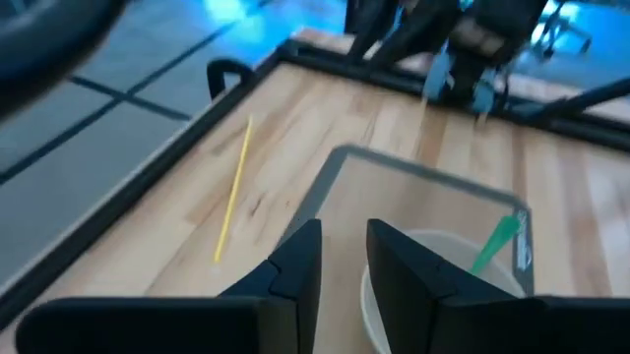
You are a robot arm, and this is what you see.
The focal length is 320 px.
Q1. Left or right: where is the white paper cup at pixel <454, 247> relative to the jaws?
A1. right

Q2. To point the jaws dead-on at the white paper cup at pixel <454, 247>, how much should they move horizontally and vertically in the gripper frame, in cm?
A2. right by 12.9 and down by 12.0

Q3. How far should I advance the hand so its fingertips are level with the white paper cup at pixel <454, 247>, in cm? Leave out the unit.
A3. 18.6

